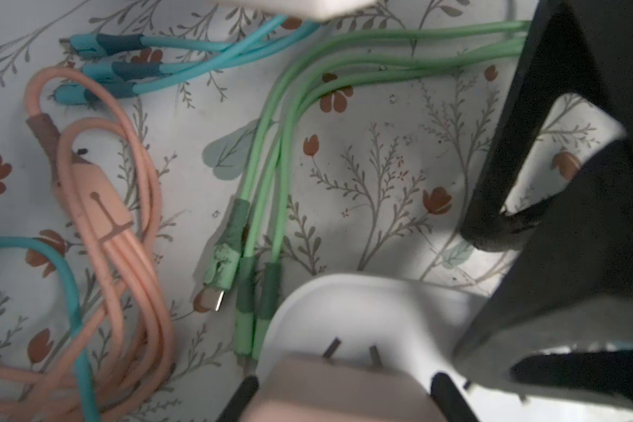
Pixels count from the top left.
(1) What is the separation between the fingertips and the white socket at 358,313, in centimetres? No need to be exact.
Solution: 2
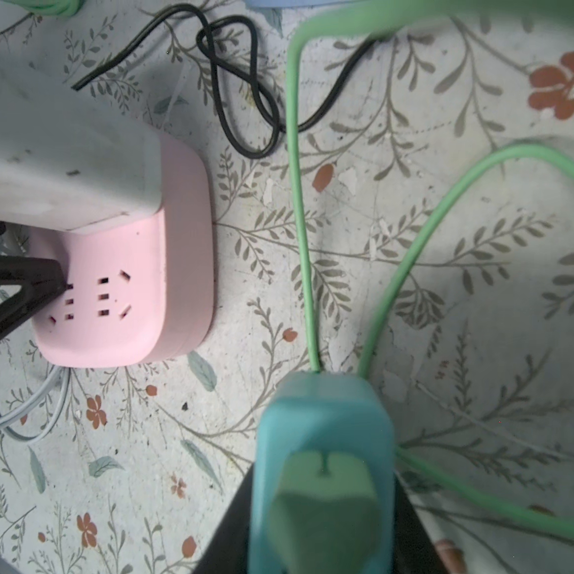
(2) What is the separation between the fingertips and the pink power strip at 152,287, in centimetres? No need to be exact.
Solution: 9
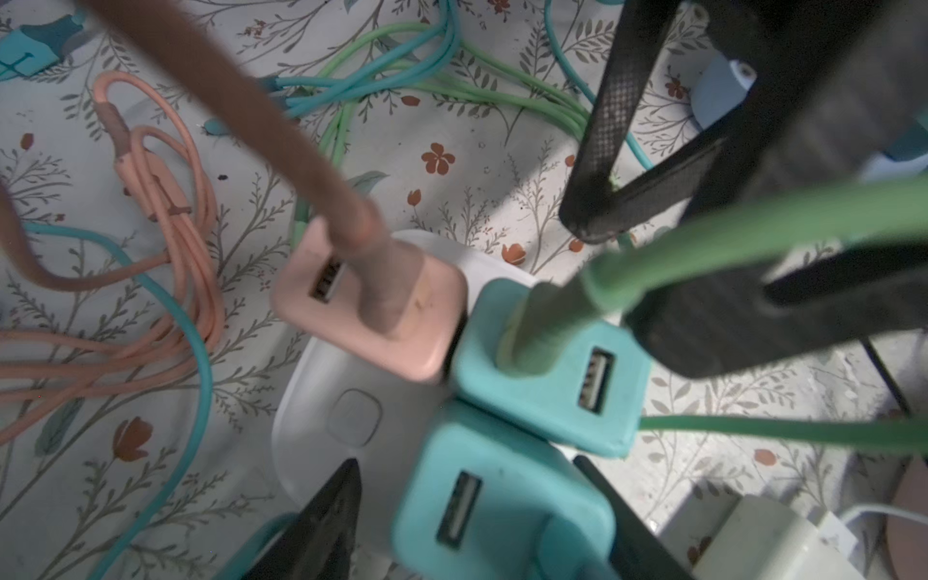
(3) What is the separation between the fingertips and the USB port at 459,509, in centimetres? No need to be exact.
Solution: 3
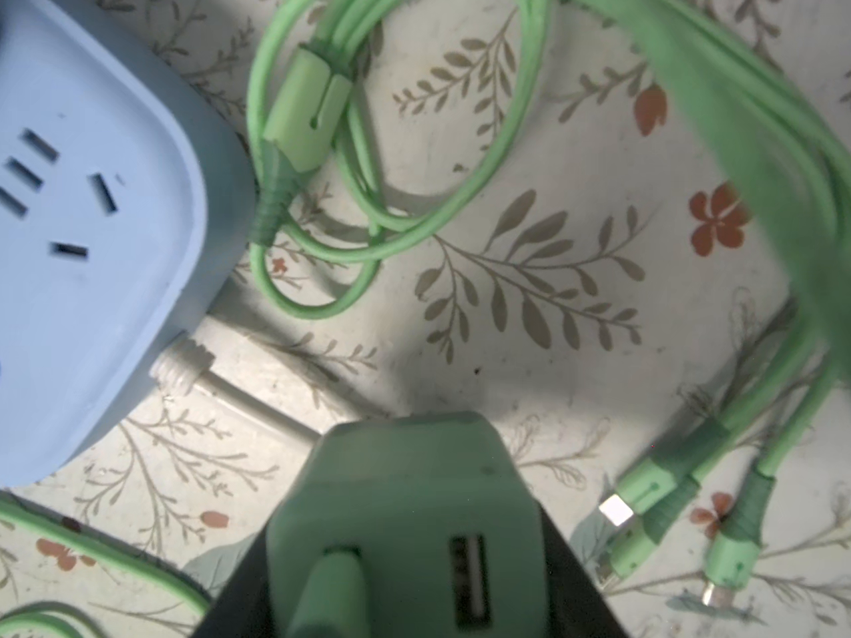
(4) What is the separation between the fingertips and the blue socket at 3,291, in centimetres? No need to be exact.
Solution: 10
